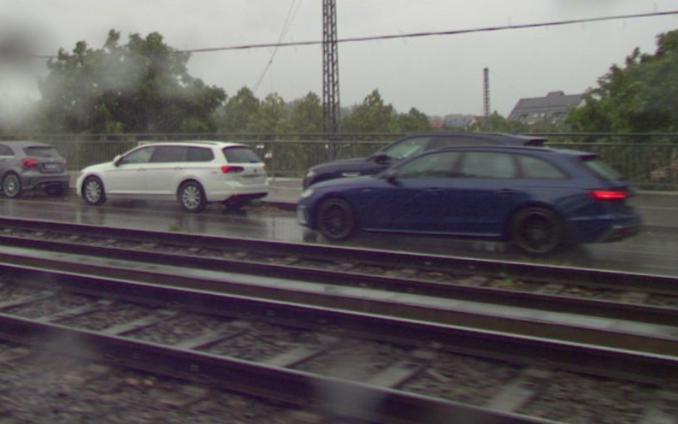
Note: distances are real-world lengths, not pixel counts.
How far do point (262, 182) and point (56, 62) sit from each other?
19.8 metres

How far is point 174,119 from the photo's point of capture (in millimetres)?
36557

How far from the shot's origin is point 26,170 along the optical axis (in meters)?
20.3

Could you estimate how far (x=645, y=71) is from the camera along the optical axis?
2162 centimetres

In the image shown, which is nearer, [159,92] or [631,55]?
[631,55]

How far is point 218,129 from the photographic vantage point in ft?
113

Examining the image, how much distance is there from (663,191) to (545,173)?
1343mm

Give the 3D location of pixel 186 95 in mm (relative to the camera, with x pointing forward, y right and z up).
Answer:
(33712, -6087, 4495)

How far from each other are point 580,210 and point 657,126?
1052 centimetres

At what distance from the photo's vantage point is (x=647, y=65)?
71.4ft

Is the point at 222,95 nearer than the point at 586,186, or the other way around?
the point at 586,186

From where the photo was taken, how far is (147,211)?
18246 millimetres

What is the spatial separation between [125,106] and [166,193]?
16.2 meters

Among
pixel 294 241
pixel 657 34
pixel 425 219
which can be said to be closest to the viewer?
pixel 294 241

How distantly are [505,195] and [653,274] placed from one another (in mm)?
2804

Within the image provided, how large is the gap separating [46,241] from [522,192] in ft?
19.9

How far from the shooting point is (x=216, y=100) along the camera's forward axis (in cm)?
3394

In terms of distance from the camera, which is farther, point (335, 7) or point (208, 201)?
point (335, 7)

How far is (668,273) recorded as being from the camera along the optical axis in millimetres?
9160

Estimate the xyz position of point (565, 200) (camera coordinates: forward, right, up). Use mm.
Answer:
(11521, 2722, 176)

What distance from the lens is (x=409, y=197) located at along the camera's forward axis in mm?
12373

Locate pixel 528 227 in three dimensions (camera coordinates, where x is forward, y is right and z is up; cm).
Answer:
(1172, 232, -16)

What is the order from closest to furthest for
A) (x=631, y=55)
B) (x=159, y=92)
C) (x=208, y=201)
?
(x=208, y=201)
(x=631, y=55)
(x=159, y=92)
